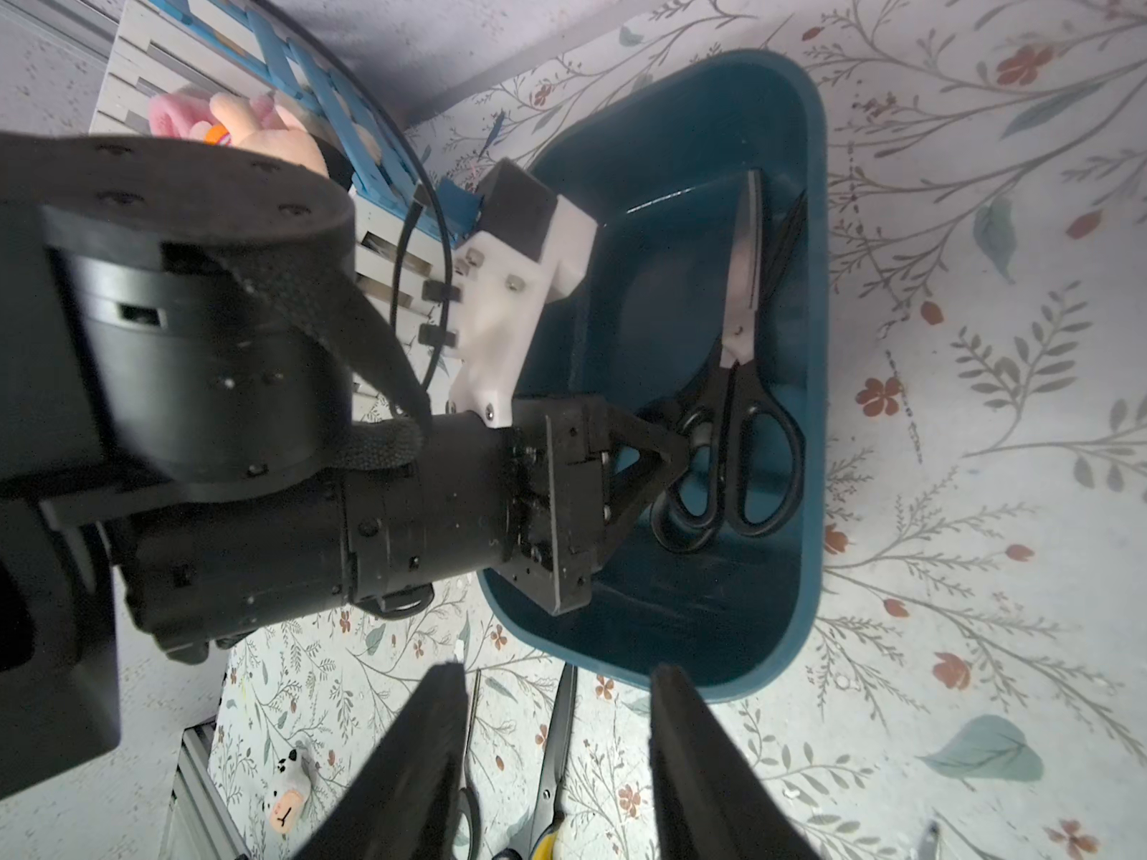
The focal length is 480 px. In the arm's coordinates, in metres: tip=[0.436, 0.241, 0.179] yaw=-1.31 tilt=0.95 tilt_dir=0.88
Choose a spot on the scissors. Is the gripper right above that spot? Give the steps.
Scissors: pixel (718, 404)
Spot straight below the gripper: (780, 620)
Gap right in the picture: about -0.015 m
Gap up in the picture: about 0.094 m
Picture right, in the arm's axes = (cos(yaw), sin(yaw)) = (cos(-1.31), sin(-1.31)) = (0.258, -0.966)
Picture up, in the arm's axes = (-sin(yaw), cos(yaw)) = (0.966, 0.258)
Move = gap right * picture right + gap up * picture up = -0.015 * (0.258, -0.966) + 0.094 * (0.966, 0.258) = (0.087, 0.039) m
New position = tip + move = (0.436, 0.241) + (0.087, 0.039) = (0.523, 0.280) m
Length of the move = sqrt(0.087^2 + 0.039^2) = 0.095 m
Lined up (within 0.02 m)? 0.095 >= 0.02, so no
